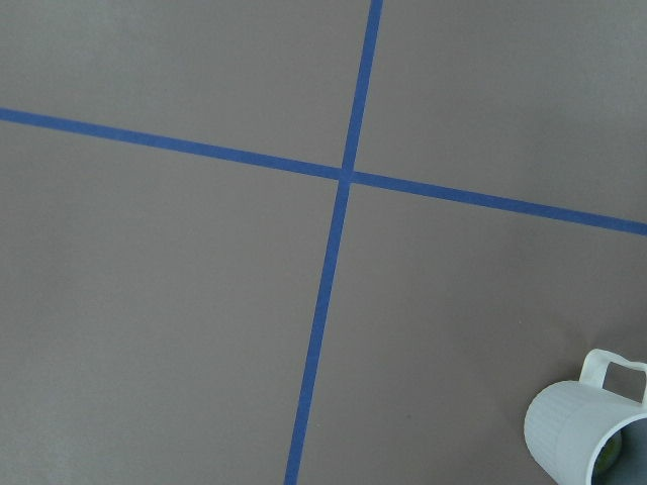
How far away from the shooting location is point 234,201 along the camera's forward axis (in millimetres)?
373

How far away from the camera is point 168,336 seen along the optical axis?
36.8 centimetres

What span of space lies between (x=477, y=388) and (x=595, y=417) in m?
0.09

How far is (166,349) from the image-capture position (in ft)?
1.21

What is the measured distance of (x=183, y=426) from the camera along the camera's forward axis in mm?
366

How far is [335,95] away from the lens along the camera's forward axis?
1.240ft

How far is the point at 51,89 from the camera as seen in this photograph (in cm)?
37.0

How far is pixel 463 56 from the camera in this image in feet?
1.25

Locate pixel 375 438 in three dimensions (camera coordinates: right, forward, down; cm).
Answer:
(4.1, 37.1, 15.2)

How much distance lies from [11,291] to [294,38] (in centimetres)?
29.9

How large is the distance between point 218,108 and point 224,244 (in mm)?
108

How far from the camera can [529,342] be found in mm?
377

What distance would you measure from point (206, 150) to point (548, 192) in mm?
277

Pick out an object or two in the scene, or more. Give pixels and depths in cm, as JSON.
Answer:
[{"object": "lemon", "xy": [610, 458], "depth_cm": 35.1}]

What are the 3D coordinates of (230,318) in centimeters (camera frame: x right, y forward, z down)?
(-7.3, 37.0, 5.8)
